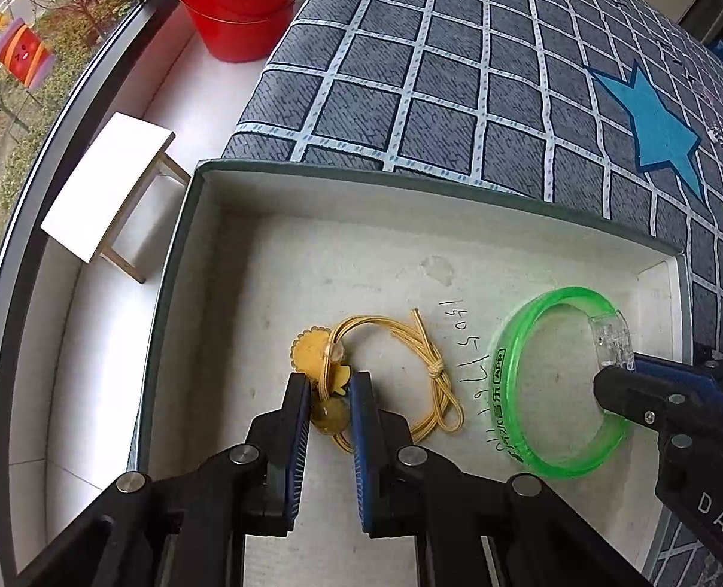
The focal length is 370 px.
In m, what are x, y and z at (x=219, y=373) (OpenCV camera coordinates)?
(-0.053, 0.030, 0.129)

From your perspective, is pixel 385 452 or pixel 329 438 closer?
pixel 385 452

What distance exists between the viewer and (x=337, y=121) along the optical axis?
0.524 feet

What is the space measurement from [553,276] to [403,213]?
0.242ft

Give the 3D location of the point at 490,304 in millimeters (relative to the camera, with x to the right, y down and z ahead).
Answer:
(52, 4, 144)

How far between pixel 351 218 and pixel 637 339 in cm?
15.5

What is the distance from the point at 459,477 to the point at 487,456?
0.07m

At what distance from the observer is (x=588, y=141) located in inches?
6.85

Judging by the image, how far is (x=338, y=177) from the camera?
0.393 feet

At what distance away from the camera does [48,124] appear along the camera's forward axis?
0.54 meters

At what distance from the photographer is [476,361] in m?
0.14

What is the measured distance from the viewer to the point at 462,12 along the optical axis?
0.19 m

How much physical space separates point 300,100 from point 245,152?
0.128 feet

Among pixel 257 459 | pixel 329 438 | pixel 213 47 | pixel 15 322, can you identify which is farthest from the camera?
pixel 213 47

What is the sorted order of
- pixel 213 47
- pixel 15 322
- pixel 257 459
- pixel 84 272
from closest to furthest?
1. pixel 257 459
2. pixel 15 322
3. pixel 84 272
4. pixel 213 47

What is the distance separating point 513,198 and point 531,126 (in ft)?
0.26

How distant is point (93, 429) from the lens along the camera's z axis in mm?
617

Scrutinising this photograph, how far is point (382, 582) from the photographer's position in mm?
116

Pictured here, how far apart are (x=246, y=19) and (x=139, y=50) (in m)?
0.29

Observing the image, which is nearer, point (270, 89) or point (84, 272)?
point (270, 89)

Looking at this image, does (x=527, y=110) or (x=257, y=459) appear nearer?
(x=257, y=459)

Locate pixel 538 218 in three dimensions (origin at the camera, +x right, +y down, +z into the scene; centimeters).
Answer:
(6.8, -2.8, 12.8)

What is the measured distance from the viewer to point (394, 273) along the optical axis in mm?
143
